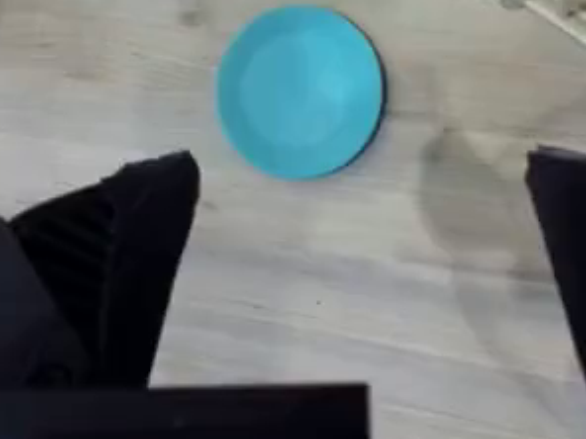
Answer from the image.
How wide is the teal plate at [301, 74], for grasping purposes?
Best guess: 11.2 cm.
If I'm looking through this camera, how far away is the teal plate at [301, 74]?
48.0 cm.
